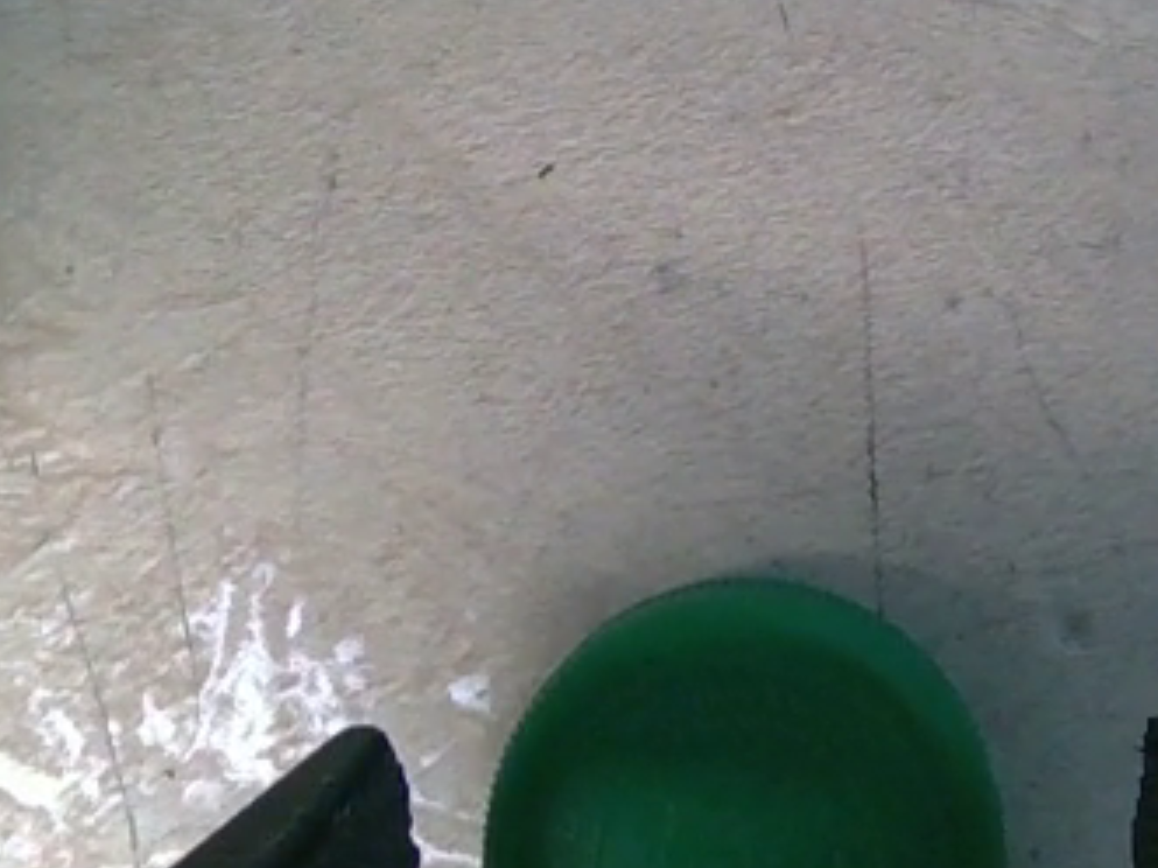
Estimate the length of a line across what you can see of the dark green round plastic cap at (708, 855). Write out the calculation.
Actual size ≈ 3.9 cm
Edges: (488, 855), (1002, 855)
Apparent size = 1002 − 488 = 514 px
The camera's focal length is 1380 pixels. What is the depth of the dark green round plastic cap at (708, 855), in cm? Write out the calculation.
Distance from the camera = focal length × actual size ÷ apparent size = 1380 × 3.9 ÷ 514 = 10.5 cm
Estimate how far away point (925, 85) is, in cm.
11.9
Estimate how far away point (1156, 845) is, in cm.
9.3
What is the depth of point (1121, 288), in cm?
11.6
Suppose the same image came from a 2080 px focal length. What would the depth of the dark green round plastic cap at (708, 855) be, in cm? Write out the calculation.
Distance from the camera = focal length × actual size ÷ apparent size = 2080 × 3.9 ÷ 514 = 15.8 cm
